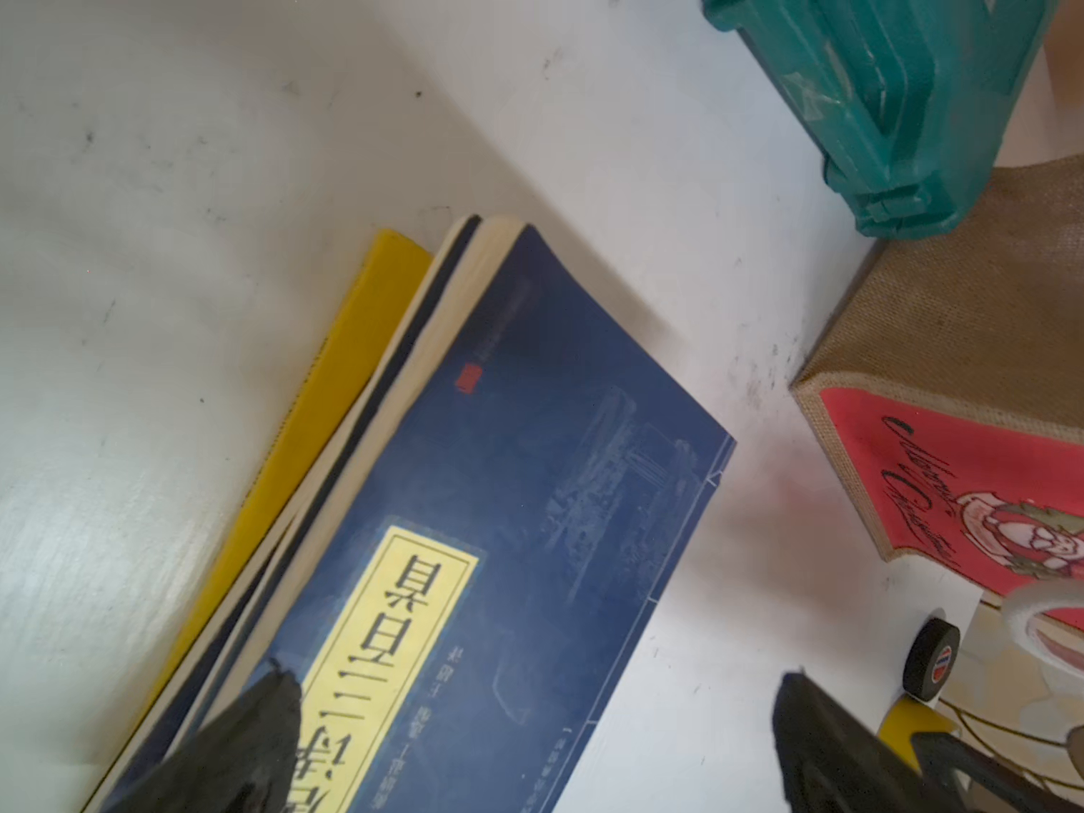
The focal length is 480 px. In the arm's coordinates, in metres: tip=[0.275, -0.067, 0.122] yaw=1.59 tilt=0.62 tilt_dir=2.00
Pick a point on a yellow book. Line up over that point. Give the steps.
Yellow book: at (375, 305)
Going straight down, the gripper lands at: (441, 581)
Gap right in the picture: about -0.001 m
Gap up in the picture: about 0.071 m
Picture right, in the arm's axes = (cos(yaw), sin(yaw)) = (cos(1.59), sin(1.59)) = (-0.019, 1.000)
Picture up, in the arm's axes = (-sin(yaw), cos(yaw)) = (-1.000, -0.019)
Move = gap right * picture right + gap up * picture up = -0.001 * (-0.019, 1.000) + 0.071 * (-1.000, -0.019) = (-0.071, -0.002) m
Goal = tip + move = (0.275, -0.067) + (-0.071, -0.002) = (0.204, -0.069) m
Distance to move = sqrt((-0.071)^2 + (-0.002)^2) = 0.071 m
Already lined up (within 0.02 m)? 0.071 >= 0.02, so no
